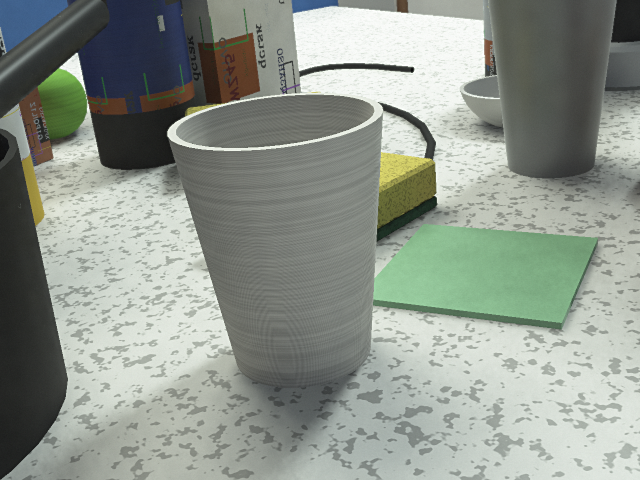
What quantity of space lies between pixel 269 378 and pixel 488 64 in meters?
0.431

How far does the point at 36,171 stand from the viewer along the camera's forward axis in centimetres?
61.4

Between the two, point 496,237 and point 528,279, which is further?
point 496,237

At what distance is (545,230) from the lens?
42.2 centimetres

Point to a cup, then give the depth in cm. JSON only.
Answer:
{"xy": [288, 228], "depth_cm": 27.7}

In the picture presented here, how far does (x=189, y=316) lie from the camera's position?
1.221 ft

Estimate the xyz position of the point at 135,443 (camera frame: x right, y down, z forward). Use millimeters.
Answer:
(-63, 69, 287)

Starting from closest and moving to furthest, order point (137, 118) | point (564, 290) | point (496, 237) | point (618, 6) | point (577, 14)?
point (564, 290) < point (496, 237) < point (577, 14) < point (137, 118) < point (618, 6)

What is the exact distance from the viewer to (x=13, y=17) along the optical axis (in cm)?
108.1

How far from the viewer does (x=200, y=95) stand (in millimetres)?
638

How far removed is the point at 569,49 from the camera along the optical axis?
455 millimetres

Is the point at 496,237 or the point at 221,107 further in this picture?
the point at 496,237

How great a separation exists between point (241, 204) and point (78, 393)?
0.352 feet

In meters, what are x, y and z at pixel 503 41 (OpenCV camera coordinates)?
(0.103, -0.111, 0.472)

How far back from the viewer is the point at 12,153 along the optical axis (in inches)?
11.33

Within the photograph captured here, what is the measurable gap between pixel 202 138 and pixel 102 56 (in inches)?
11.01

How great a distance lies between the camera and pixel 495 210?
453mm

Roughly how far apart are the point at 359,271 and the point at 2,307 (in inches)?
4.73
